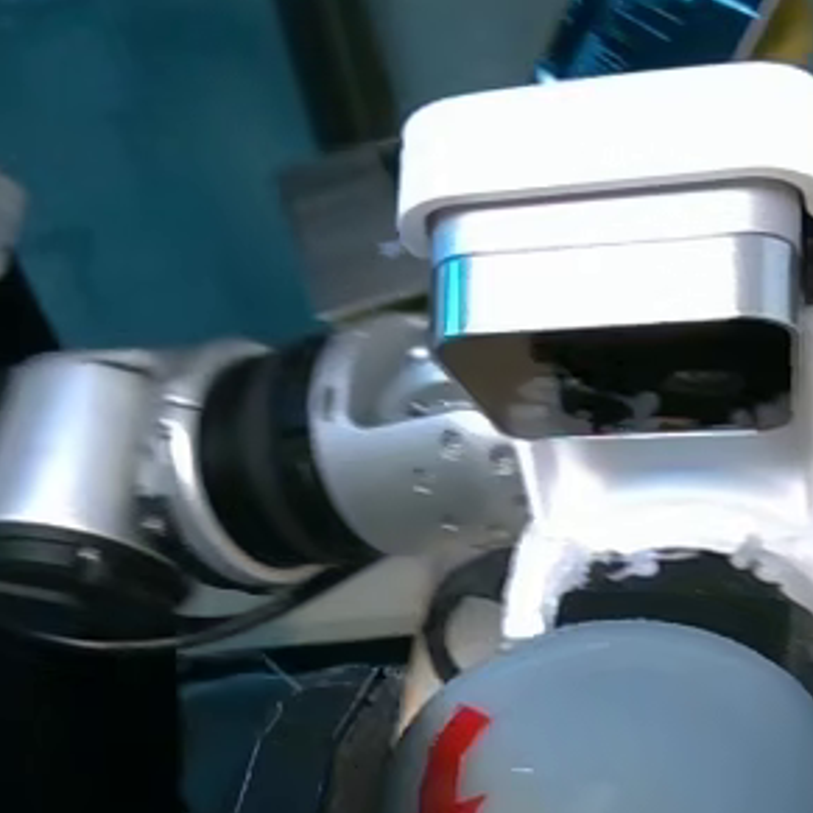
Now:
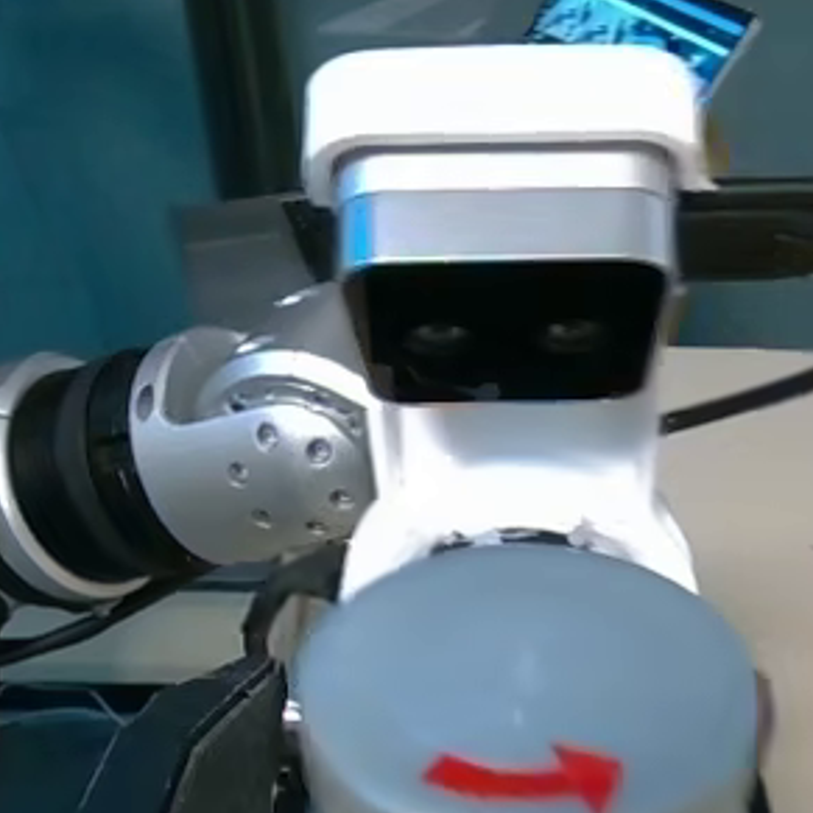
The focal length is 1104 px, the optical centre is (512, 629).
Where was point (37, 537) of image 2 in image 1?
[224, 525]
